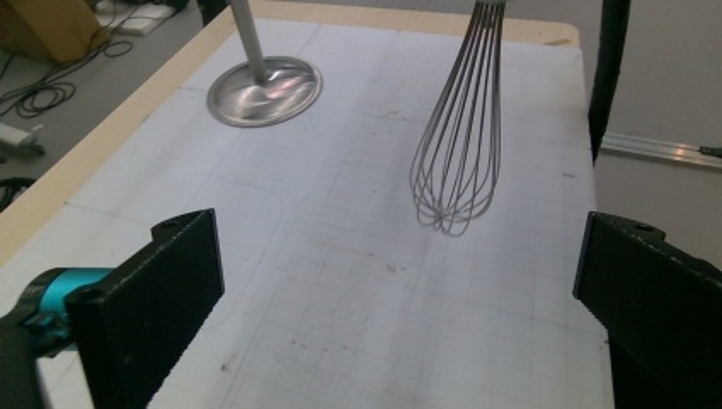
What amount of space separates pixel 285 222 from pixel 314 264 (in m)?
0.055

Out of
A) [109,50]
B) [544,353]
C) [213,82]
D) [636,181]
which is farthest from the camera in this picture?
[109,50]

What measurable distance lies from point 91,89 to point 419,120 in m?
1.771

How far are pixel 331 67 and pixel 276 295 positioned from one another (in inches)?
12.86

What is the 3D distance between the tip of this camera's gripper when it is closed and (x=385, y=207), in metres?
0.236

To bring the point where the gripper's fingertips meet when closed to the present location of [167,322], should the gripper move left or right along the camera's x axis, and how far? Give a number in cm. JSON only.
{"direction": "left", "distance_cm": 4.6}

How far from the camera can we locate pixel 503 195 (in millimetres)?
349

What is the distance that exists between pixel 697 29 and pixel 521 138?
4.233 feet

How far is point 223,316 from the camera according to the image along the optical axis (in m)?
0.294

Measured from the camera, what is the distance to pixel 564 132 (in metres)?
0.395

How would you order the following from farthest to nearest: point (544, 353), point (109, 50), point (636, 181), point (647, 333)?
point (109, 50), point (636, 181), point (544, 353), point (647, 333)

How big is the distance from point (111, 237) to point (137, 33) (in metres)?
1.982

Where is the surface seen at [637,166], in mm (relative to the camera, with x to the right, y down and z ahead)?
(832, -116, 1103)

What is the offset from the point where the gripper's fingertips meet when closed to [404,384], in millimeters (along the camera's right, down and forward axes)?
(20, 117, 141)

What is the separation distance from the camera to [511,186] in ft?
1.161

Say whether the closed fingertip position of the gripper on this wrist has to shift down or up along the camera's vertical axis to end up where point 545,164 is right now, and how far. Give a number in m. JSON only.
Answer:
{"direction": "up", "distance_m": 0.048}

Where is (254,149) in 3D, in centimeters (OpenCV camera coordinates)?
(-11.8, -6.1, 40.9)

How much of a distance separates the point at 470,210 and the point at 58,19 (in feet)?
7.048

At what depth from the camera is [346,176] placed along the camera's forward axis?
1.231 ft

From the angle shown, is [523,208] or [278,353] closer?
[278,353]

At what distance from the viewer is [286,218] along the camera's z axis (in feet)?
1.140

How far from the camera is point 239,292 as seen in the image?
1.003 feet

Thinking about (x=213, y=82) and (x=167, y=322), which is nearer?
(x=167, y=322)

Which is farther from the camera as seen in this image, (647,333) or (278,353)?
(278,353)

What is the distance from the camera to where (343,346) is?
0.897 ft

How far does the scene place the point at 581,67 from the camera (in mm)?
462

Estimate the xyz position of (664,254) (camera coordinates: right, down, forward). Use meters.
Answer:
(0.050, 0.008, 0.061)
